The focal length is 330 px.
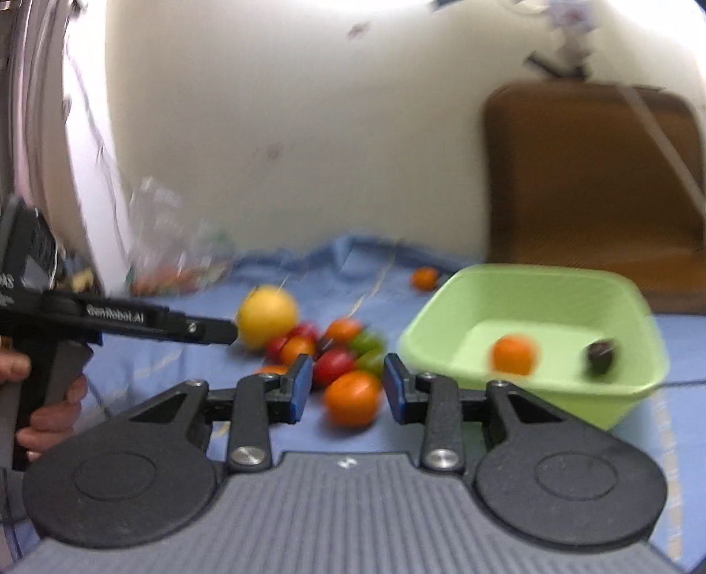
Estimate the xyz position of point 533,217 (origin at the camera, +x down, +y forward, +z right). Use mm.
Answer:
(-91, 394, 259)

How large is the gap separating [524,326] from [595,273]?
0.09 m

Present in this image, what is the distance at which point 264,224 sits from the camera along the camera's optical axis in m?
0.61

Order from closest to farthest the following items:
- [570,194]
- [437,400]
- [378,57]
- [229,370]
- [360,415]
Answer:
[437,400] < [360,415] < [229,370] < [570,194] < [378,57]

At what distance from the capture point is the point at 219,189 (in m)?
0.61

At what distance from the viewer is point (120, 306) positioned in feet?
0.49

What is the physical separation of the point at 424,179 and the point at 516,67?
0.22m

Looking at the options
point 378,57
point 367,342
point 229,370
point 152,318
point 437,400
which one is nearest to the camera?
point 437,400

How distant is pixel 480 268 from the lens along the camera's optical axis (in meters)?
0.31

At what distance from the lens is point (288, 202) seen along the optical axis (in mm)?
566

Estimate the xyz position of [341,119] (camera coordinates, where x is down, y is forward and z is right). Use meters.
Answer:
(-0.255, 0.467, -0.006)

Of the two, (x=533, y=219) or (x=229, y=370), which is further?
(x=533, y=219)

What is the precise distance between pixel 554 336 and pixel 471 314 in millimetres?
86

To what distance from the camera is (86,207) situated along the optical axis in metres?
0.67

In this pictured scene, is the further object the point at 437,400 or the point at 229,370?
the point at 229,370

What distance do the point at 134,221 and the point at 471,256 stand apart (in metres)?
0.61

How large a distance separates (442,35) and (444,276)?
0.35 metres

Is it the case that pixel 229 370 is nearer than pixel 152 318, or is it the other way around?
pixel 152 318

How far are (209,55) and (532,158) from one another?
0.61 m

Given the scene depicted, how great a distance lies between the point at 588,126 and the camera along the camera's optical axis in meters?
0.30

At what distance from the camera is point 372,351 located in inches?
10.67

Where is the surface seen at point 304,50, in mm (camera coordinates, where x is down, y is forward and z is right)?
(-381, 437, -67)

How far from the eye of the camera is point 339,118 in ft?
1.53
